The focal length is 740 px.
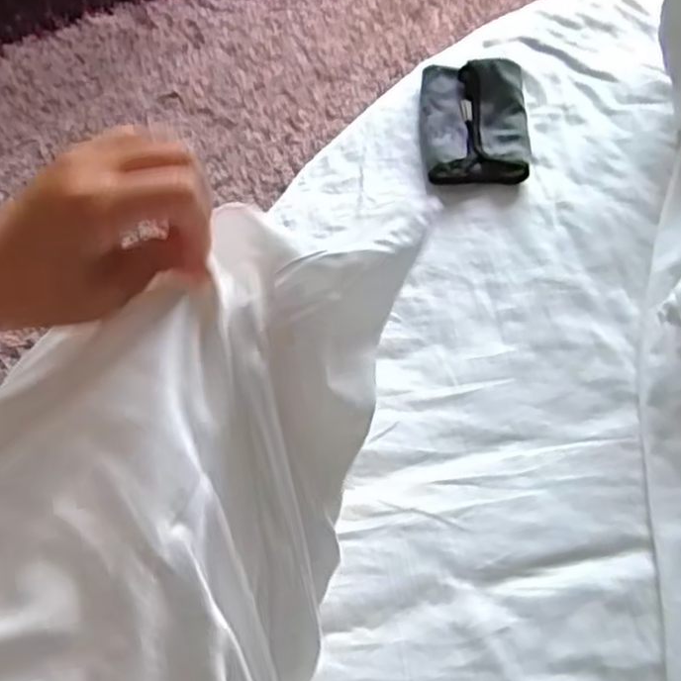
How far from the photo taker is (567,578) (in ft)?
1.940

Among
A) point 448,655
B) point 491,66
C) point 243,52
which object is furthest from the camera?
point 243,52

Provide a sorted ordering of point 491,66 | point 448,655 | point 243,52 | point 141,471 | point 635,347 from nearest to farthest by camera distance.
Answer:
point 141,471 → point 448,655 → point 635,347 → point 491,66 → point 243,52

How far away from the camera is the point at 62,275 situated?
0.308m

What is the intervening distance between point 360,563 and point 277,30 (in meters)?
1.227

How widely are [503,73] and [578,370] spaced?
0.335 m

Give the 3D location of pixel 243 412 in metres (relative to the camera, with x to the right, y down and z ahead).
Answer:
(-0.042, 0.031, 0.319)

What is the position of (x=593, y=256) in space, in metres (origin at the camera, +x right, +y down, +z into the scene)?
(0.243, -0.081, 0.718)

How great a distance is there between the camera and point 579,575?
1.944 feet

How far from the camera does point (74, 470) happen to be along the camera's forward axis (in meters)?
0.286

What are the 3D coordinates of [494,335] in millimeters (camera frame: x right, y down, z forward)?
(142, -5, 686)

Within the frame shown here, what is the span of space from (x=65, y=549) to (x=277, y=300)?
13.2 centimetres

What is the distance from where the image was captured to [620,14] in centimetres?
88.4

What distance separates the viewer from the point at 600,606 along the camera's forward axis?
581 millimetres

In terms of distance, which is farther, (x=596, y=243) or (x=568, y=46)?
(x=568, y=46)

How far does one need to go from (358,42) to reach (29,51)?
64.4 centimetres

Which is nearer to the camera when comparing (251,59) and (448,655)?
(448,655)

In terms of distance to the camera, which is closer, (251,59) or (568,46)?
(568,46)

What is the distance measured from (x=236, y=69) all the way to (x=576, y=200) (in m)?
0.914

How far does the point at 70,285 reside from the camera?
1.024 ft

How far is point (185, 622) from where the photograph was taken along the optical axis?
0.901ft

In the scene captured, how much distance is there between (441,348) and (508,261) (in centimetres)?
11.7

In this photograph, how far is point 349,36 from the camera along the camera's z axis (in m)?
1.514
